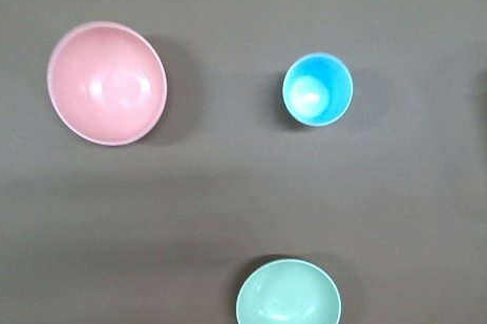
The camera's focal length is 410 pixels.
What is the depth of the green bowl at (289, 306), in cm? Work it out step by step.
Real size ~ 13.8 cm
Edges: (236, 308), (340, 308)
Size in pixels = 340 - 236 = 104 px
Depth = focal length * real size / size in pixels = 410 * 13.8 / 104 = 54.4 cm
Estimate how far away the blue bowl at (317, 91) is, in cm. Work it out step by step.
Real size ~ 8.2 cm
Edges: (317, 52), (317, 125)
Size in pixels = 125 - 52 = 73 px
Depth = focal length * real size / size in pixels = 410 * 8.2 / 73 = 46.1 cm
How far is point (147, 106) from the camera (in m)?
0.499
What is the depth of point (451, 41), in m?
0.510
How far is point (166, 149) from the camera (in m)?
0.527
